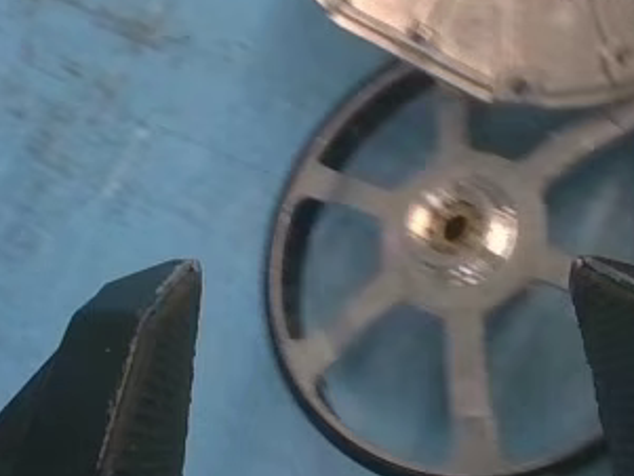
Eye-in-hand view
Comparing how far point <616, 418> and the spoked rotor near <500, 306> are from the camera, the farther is the spoked rotor near <500, 306>.
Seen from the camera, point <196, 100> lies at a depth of 195 mm.
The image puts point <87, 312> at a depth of 86 mm.
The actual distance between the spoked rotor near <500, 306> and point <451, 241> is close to 16 mm.
